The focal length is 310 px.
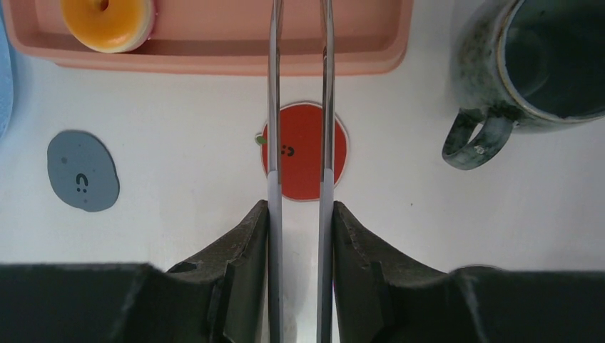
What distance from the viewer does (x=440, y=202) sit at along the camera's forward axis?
26.7 centimetres

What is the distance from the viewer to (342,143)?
0.882 ft

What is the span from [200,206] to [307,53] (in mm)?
179

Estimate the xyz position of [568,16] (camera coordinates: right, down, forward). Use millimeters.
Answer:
(177, -104, 204)

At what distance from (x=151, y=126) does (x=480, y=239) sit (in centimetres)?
32.1

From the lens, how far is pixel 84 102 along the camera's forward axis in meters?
0.30

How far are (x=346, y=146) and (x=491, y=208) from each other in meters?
0.14

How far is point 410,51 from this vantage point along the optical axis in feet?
0.81

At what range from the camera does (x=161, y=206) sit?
0.31 metres

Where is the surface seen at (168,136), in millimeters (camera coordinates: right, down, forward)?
(-133, -33, 297)

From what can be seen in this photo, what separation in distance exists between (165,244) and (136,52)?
0.19 meters

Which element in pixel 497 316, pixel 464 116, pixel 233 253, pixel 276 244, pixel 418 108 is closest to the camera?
pixel 497 316

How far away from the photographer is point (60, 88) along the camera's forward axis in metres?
0.30

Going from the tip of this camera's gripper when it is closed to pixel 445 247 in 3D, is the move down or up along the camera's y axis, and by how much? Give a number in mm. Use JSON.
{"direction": "down", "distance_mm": 51}

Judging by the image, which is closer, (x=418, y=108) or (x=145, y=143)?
(x=418, y=108)

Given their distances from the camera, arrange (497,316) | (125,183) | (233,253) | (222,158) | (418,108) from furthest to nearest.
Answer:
1. (125,183)
2. (222,158)
3. (418,108)
4. (233,253)
5. (497,316)

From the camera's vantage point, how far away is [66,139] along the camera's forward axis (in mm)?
314

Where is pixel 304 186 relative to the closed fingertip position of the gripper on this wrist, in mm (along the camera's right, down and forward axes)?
(1, -3, 133)

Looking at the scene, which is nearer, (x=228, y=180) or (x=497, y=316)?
(x=497, y=316)

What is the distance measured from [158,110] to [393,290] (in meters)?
0.30

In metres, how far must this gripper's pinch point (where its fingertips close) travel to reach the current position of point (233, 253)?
0.07

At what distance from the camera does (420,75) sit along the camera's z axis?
25.0cm

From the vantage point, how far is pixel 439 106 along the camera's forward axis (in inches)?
9.93

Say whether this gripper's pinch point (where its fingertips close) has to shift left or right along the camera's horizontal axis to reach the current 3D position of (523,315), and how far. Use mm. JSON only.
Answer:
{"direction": "right", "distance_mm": 24}

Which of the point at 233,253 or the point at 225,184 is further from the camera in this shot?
the point at 225,184

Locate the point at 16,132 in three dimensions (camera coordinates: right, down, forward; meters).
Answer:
(-0.307, -0.041, 0.324)

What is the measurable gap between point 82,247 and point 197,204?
15.4 cm
